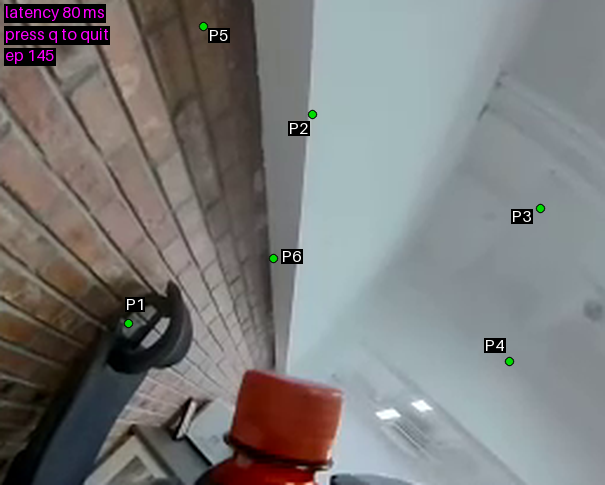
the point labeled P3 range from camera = 2.058m
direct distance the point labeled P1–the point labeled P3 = 2.339m
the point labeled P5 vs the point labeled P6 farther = The point labeled P6
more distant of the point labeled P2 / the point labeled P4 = The point labeled P4
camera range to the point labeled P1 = 0.626m
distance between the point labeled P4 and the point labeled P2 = 3.010m
